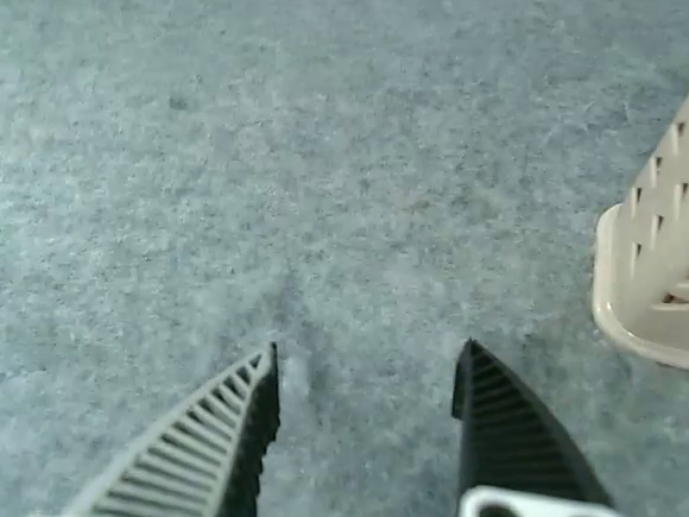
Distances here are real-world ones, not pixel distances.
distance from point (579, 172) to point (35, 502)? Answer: Approx. 0.251 m
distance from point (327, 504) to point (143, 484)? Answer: Approx. 0.103 m
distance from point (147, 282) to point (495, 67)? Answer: Approx. 0.209 m
